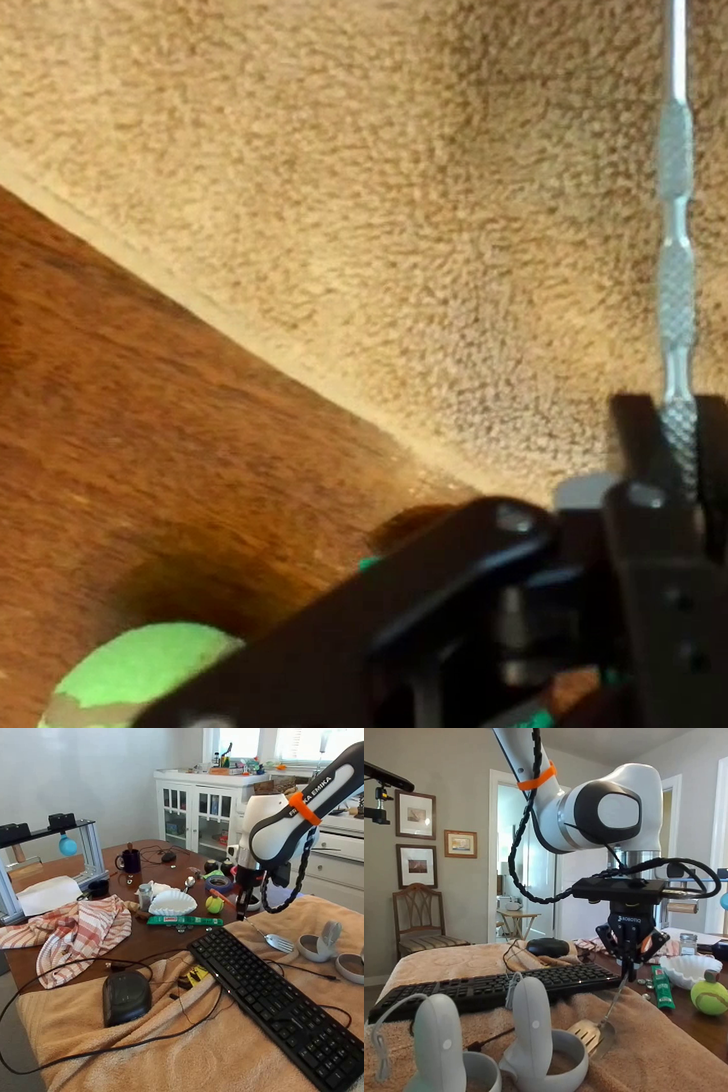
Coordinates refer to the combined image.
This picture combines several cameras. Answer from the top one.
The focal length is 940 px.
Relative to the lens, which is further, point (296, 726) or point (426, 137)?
point (426, 137)

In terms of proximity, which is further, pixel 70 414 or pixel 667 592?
pixel 70 414

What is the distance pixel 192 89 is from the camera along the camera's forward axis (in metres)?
0.21

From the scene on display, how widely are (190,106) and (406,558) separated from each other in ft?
0.43

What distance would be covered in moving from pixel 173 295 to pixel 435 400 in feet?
0.22

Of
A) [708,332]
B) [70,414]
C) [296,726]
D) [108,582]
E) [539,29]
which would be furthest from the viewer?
[108,582]

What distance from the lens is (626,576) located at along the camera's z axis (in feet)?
0.33

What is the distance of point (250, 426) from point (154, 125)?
0.259ft

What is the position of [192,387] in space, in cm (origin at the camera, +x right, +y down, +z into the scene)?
(-4.3, 0.6, 24.5)

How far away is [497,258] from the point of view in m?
0.21

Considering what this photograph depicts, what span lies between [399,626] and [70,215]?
0.512ft

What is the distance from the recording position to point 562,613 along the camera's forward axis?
119 mm

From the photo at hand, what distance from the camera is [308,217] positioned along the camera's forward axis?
216 mm

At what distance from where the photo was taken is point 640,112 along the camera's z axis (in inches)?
7.67

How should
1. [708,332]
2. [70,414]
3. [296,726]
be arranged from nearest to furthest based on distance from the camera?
[296,726], [708,332], [70,414]

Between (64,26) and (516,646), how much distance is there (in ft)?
0.52

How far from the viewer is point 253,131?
8.23 inches

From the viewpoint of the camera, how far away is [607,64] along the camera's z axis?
7.58 inches

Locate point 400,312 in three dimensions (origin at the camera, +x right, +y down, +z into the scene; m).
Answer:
(0.009, -0.012, 0.222)

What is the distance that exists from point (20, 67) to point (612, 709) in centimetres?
18.2

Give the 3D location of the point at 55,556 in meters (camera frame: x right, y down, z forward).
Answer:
(-0.083, 0.053, 0.273)

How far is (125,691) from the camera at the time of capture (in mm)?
237
